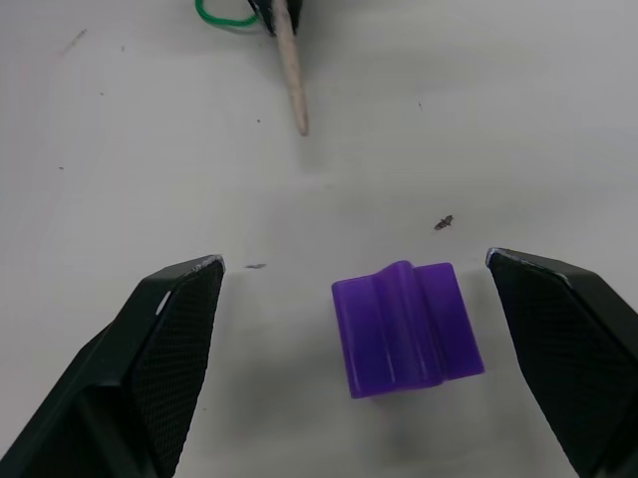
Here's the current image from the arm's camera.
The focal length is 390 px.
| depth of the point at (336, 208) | 12.0 cm. |
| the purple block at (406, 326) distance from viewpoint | 8.6 cm. |
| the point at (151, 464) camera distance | 6.4 cm. |
